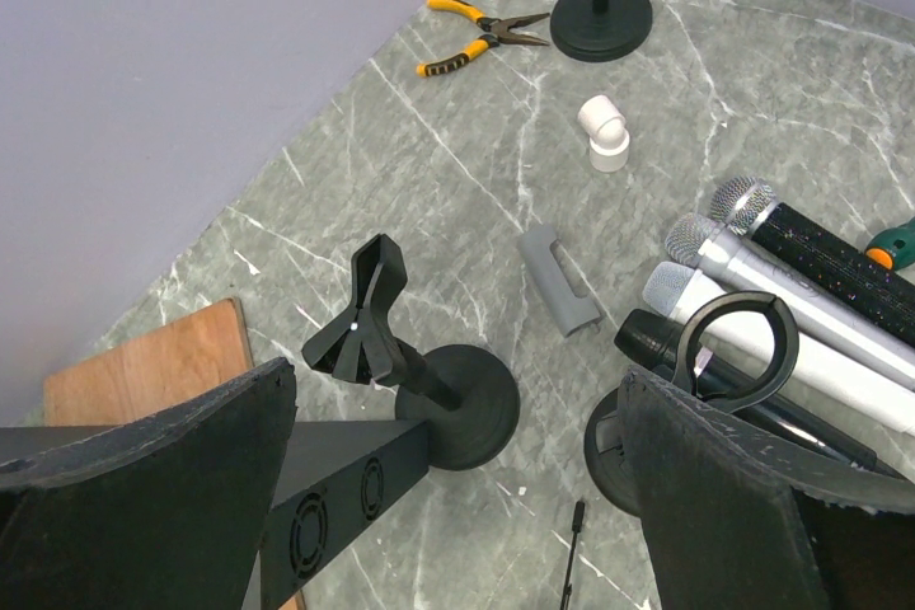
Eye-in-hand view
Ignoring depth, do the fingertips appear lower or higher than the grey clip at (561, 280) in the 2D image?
lower

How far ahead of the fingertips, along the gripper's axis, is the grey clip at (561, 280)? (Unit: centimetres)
24.8 centimetres

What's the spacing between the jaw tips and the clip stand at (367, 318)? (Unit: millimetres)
140 millimetres

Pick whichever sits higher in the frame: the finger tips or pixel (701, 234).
pixel (701, 234)

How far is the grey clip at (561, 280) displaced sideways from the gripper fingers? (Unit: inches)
3.0 inches right

